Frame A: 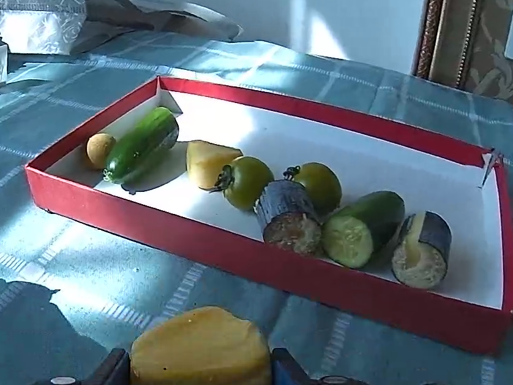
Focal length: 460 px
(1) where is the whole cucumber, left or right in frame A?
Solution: left
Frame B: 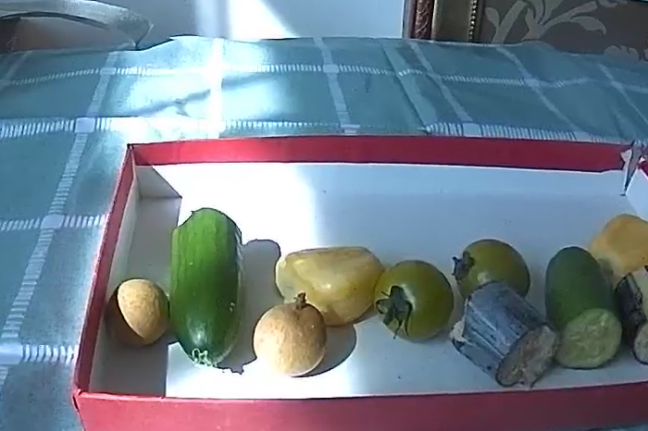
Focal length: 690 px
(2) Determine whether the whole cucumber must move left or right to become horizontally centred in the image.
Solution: right
